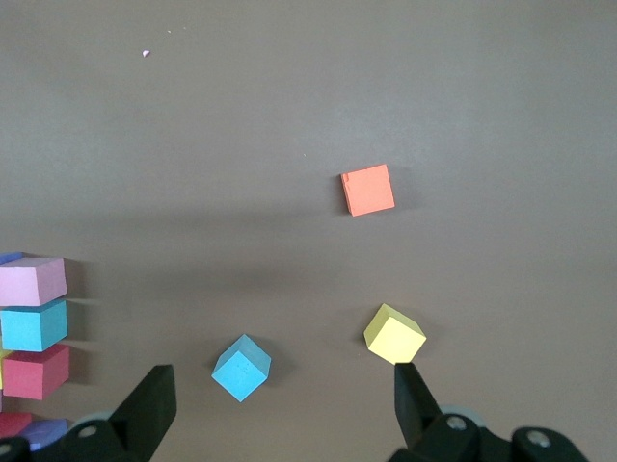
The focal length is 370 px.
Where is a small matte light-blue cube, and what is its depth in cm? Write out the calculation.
Location: (243, 368)
Edge pixels: (224, 386), (261, 349)
Size in pixels = sqrt((261 - 224)**2 + (386 - 349)**2) = 52 px
True size ~ 7.7 cm
Depth = focal length * true size / size in pixels = 370 * 7.7 / 52 = 54.8 cm
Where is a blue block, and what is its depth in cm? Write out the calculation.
Location: (31, 327)
Edge pixels: (32, 307), (37, 352)
Size in pixels = sqrt((37 - 32)**2 + (352 - 307)**2) = 45 px
True size ~ 6.7 cm
Depth = focal length * true size / size in pixels = 370 * 6.7 / 45 = 55.1 cm
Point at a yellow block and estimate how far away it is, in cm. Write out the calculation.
Location: (392, 336)
Edge pixels: (370, 322), (416, 350)
Size in pixels = sqrt((416 - 370)**2 + (350 - 322)**2) = 54 px
True size ~ 7.8 cm
Depth = focal length * true size / size in pixels = 370 * 7.8 / 54 = 53.4 cm
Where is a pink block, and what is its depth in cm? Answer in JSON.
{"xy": [31, 281], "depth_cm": 53.0}
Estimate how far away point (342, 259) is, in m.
0.580
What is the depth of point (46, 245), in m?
0.585
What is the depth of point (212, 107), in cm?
54.8
